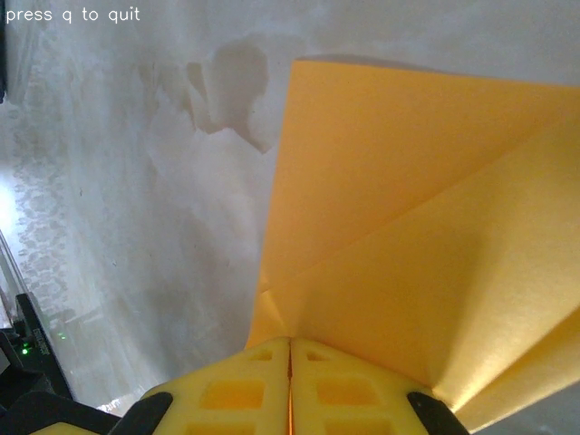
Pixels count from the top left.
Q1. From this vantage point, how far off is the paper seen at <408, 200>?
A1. Roughly 68 mm.

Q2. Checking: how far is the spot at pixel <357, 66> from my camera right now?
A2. 72 mm.

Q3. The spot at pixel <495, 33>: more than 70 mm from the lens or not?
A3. No

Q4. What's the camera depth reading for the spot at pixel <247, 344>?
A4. That's 113 mm.

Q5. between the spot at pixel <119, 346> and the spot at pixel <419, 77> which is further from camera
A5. The more distant is the spot at pixel <119, 346>.

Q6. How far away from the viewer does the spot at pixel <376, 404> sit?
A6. I'd say 62 mm.

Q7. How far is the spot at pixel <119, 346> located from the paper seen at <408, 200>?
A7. approx 199 mm

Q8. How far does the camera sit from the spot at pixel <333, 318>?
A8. 86 mm from the camera.

